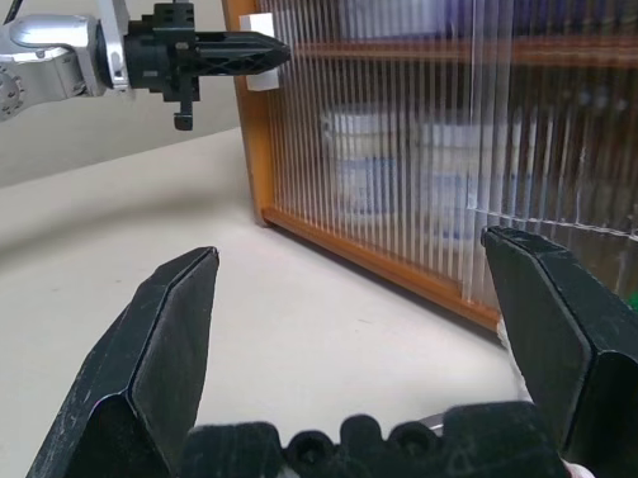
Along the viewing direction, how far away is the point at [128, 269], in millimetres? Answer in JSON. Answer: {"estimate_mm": 379}
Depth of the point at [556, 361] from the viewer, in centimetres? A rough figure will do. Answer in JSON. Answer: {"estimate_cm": 8}
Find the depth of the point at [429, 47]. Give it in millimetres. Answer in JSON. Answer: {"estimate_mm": 267}
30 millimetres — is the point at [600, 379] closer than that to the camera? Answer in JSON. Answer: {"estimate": false}
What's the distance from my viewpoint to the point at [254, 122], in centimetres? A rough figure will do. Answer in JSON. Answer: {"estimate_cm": 40}
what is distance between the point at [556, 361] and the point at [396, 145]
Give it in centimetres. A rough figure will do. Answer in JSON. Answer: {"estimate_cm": 24}
